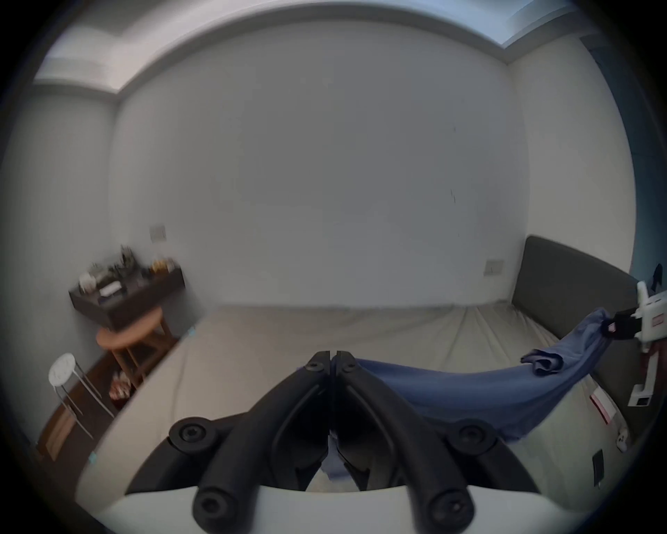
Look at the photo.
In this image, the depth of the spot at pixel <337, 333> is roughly 0.862 m.
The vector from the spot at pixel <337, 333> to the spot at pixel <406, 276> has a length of 0.470 m.
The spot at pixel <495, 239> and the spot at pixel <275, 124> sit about 1.372 m from each other.
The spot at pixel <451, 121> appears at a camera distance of 0.730 m.
